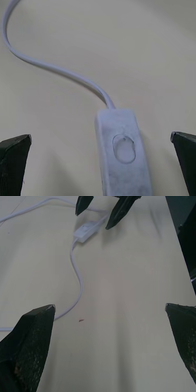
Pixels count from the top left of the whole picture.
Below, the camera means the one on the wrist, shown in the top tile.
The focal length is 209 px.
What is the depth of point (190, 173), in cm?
8.4
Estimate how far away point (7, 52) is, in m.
0.189
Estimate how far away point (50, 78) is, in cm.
17.4
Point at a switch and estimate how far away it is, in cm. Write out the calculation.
Pixel: (123, 156)
Opposite edges: (113, 149), (134, 147)
Span in pixels = sqrt((134 - 113)^2 + (149 - 147)^2) = 21 px
Physical span: about 1.2 cm
Depth = focal length * physical span / span in pixels = 209 * 1.2 / 21 = 11.9 cm
